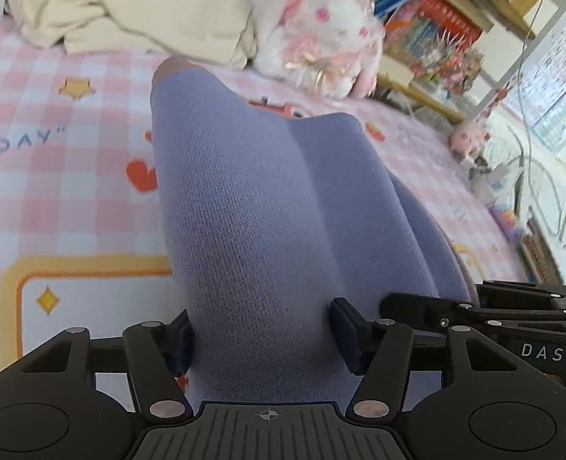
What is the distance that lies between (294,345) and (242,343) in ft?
0.066

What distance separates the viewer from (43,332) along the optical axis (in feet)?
0.492

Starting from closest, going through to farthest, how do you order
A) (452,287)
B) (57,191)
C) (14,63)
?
1. (452,287)
2. (57,191)
3. (14,63)

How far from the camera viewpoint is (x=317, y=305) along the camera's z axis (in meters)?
0.136

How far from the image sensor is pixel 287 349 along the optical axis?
120mm

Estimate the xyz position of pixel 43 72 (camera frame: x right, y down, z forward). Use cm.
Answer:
(-22.9, -15.1, 25.1)

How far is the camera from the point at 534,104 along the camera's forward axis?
1172mm

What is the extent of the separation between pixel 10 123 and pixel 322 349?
27.8cm

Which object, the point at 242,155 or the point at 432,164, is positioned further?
the point at 432,164

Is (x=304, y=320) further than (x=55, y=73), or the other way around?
(x=55, y=73)

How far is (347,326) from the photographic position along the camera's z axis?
0.119 m

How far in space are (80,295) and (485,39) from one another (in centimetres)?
86.1

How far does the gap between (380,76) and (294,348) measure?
581mm

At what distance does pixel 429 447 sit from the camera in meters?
0.048

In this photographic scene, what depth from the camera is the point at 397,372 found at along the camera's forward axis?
0.074 m

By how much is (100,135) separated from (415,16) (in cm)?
58.6

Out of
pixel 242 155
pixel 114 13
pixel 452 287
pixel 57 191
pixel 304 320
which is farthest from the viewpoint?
pixel 114 13

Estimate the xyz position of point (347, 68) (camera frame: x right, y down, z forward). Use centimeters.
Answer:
(9.2, -22.6, 44.5)

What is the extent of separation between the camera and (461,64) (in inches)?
23.67

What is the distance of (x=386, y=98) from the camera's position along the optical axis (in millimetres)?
597

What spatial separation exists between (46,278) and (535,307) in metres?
0.305

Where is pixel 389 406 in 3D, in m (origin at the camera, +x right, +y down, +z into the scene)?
(0.022, 0.036, 0.061)
